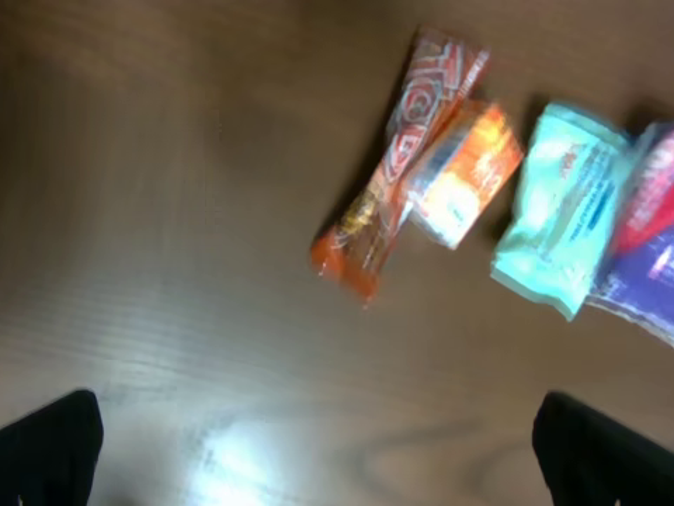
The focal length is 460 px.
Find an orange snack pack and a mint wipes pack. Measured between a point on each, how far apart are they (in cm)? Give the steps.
Orange snack pack: pixel (350, 250), depth ≈ 28.0 cm
Mint wipes pack: pixel (582, 156), depth ≈ 28.7 cm
Offset in the image plane ≈ 15.9 cm
Depth offset = 28.7 - 28.0 = 0.7 cm
Straight-line distance = sqrt(offset in the image plane^2 + depth offset^2) = sqrt(15.9^2 + 0.7^2) = 15.9 cm
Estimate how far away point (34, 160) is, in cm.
26.2
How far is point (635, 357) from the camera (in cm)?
36.0
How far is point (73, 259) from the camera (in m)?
0.272
